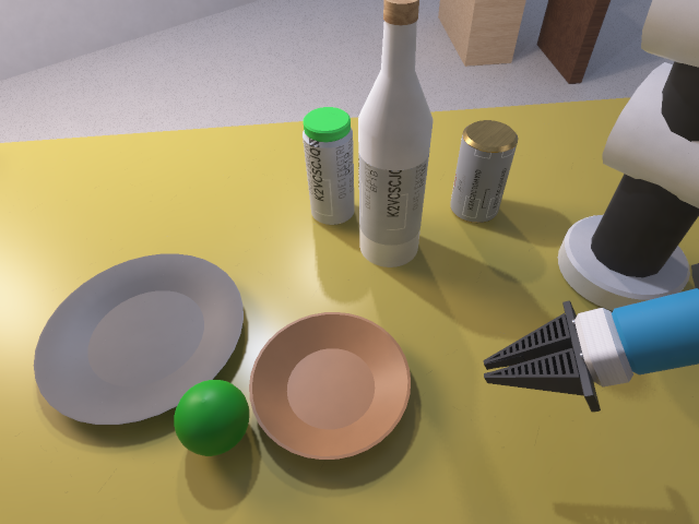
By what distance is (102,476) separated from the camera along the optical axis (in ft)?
1.43

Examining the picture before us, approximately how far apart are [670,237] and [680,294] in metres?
0.20

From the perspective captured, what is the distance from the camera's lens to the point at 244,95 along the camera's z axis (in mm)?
2163

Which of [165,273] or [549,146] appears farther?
[549,146]

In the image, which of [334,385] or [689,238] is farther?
[689,238]

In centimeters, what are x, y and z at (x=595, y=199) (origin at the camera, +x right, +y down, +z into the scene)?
(34.9, -8.9, 67.3)

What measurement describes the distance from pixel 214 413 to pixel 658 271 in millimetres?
491

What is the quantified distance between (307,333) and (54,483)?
0.883 ft

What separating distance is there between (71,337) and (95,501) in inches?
7.30

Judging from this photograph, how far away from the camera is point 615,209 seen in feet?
1.67

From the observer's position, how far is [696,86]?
1.214ft

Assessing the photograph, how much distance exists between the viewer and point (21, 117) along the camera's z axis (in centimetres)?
208.5

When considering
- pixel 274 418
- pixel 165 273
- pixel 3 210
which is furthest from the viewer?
pixel 3 210

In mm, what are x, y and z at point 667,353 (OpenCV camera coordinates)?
(206, 59, 308)

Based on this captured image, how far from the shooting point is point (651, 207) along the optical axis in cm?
46.8

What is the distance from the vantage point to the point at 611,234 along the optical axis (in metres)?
0.52

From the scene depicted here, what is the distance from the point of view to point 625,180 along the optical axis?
0.49 m
